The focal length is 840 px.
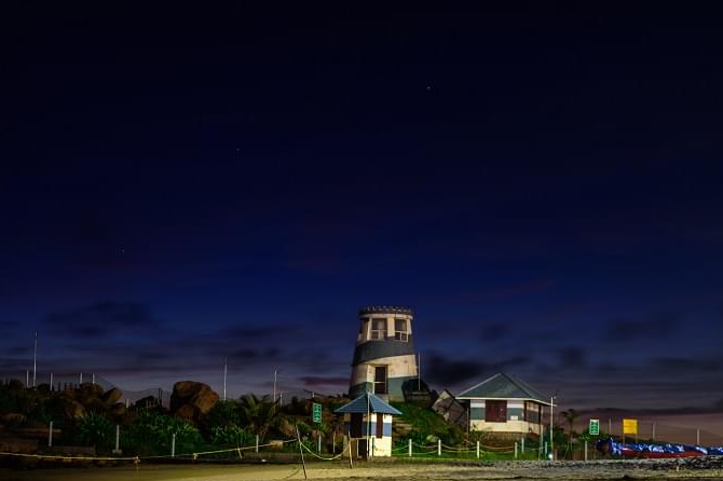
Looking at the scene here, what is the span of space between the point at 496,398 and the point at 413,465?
28450 millimetres

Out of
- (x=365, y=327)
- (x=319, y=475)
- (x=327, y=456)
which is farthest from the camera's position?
(x=365, y=327)

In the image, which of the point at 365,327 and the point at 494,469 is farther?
the point at 365,327

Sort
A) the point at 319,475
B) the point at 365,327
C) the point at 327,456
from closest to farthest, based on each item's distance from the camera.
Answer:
the point at 319,475, the point at 327,456, the point at 365,327

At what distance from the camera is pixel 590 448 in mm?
59358

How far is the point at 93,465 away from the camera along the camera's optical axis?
3031 cm

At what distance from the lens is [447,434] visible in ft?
173

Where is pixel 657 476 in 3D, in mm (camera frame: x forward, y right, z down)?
(20847, 7192, 5807)

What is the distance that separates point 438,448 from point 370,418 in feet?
26.6

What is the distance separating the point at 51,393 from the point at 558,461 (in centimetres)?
2951

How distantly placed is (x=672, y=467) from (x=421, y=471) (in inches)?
373

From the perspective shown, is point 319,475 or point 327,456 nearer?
point 319,475

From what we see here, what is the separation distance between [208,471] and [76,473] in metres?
4.31

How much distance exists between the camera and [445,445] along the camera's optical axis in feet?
164

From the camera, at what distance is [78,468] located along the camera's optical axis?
28574mm

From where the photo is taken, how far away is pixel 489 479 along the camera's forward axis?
19189 mm

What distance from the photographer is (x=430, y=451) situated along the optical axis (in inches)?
1794

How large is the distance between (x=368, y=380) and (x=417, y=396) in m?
4.12

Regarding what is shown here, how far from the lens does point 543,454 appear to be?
48164 millimetres

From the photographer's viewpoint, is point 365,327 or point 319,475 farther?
point 365,327

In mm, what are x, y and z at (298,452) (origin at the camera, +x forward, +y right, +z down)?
(39004, -2990, 10107)

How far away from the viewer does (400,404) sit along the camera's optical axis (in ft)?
196

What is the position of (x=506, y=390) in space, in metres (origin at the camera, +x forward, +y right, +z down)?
(59.51, 10.12, 10.71)
